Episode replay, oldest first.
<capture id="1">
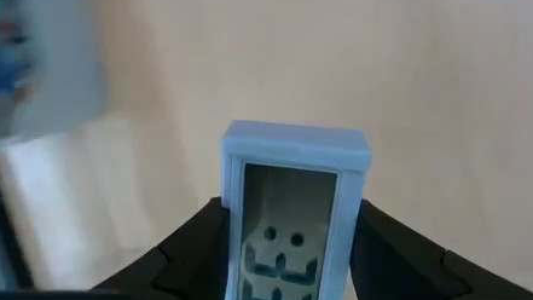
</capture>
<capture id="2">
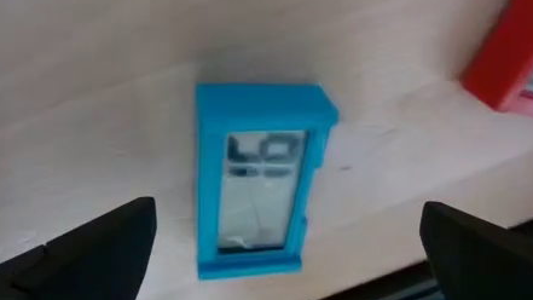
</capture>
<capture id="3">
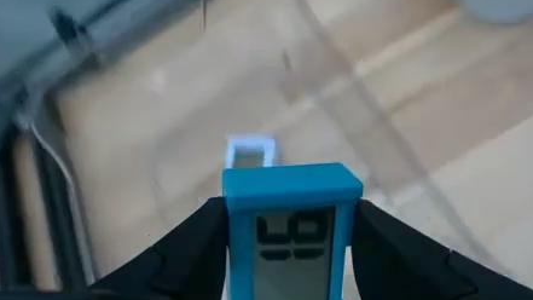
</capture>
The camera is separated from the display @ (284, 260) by 4 inches.
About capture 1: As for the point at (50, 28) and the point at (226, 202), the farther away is the point at (50, 28).
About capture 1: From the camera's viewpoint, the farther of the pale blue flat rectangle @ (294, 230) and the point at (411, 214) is the point at (411, 214).
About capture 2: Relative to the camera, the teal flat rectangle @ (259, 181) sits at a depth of 4 inches.
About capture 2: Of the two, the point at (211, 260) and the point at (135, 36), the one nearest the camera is the point at (135, 36).
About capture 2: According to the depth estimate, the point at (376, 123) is 5 inches from the camera.
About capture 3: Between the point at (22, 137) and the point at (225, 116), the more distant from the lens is the point at (22, 137).
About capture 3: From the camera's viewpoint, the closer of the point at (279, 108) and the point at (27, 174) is the point at (279, 108).
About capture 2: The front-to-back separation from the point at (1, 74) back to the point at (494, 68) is 1 inch.
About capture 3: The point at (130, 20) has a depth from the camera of 14 inches.
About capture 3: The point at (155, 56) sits 14 inches from the camera.
